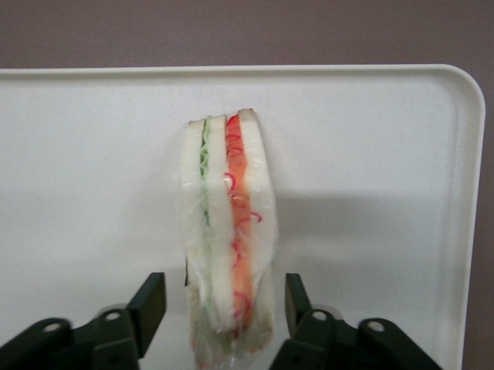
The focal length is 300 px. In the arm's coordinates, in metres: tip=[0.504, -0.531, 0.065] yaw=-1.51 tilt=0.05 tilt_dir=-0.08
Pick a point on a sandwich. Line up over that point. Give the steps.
Sandwich: at (227, 230)
Spot straight below the gripper: (226, 284)
Gap right in the picture ≈ 0.001 m
Gap up in the picture ≈ 0.033 m
Picture right, in the arm's axes = (cos(yaw), sin(yaw)) = (cos(-1.51), sin(-1.51)) = (0.061, -0.998)
Picture up, in the arm's axes = (-sin(yaw), cos(yaw)) = (0.998, 0.061)
Move = gap right × picture right + gap up × picture up = 0.001 × (0.061, -0.998) + 0.033 × (0.998, 0.061) = (0.033, 0.001) m
Goal = tip + move = (0.504, -0.531) + (0.033, 0.001) = (0.537, -0.530) m
Length of the move = √(0.033² + 0.001²) = 0.033 m
Lined up already (within 0.02 m)? 0.033 ≥ 0.02, so no
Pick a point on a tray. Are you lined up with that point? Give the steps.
Tray: at (370, 155)
Spot straight below the gripper: (226, 284)
Gap right in the picture ≈ 0.100 m
Gap up in the picture ≈ 0.070 m
Picture right, in the arm's axes = (cos(yaw), sin(yaw)) = (cos(-1.51), sin(-1.51)) = (0.061, -0.998)
Picture up, in the arm's axes = (-sin(yaw), cos(yaw)) = (0.998, 0.061)
Move = gap right × picture right + gap up × picture up = 0.100 × (0.061, -0.998) + 0.070 × (0.998, 0.061) = (0.076, -0.096) m
Goal = tip + move = (0.504, -0.531) + (0.076, -0.096) = (0.580, -0.627) m
Length of the move = √(0.076² + (-0.096)²) = 0.122 m
Lined up (within 0.02 m)? 0.122 ≥ 0.02, so no
